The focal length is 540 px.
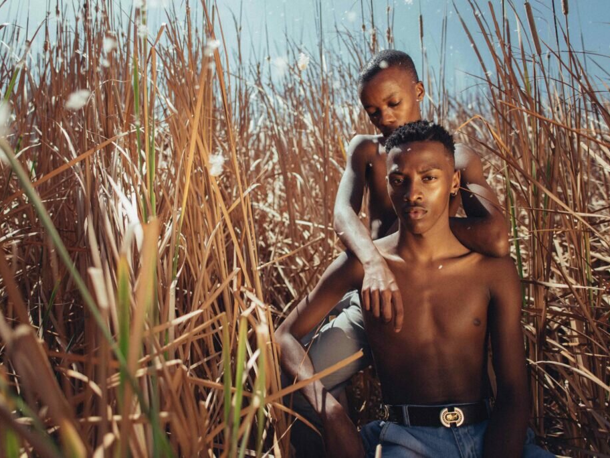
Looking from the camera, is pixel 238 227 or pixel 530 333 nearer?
pixel 530 333

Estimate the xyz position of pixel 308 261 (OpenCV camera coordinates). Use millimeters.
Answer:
(12, 103, 1712)

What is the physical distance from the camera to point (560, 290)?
1445mm

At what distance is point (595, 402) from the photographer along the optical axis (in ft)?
3.69

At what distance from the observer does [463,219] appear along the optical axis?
100 cm

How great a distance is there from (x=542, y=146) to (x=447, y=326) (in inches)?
23.0

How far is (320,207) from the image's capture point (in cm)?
206

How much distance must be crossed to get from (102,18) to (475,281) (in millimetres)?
1103

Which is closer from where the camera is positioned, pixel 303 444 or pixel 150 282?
pixel 150 282

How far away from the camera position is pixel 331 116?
2101 millimetres

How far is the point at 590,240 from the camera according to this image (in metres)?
1.61

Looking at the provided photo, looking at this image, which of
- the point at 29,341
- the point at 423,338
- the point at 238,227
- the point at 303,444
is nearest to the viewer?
the point at 29,341

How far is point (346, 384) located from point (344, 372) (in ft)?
0.21

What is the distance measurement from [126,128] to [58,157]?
1.01ft

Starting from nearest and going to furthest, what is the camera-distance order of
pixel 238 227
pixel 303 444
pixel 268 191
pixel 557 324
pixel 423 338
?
pixel 423 338
pixel 303 444
pixel 557 324
pixel 238 227
pixel 268 191

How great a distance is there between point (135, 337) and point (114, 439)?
0.25 m

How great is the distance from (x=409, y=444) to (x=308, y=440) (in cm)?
31

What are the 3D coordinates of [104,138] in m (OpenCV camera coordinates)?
(-0.47, -0.21, 1.25)

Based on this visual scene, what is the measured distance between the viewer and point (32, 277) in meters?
1.32

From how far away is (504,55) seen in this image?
1168 millimetres

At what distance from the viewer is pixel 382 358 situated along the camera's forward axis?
100 cm

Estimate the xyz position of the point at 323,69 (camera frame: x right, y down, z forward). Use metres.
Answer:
(0.06, -0.53, 1.79)

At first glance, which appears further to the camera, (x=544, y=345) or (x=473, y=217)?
(x=544, y=345)
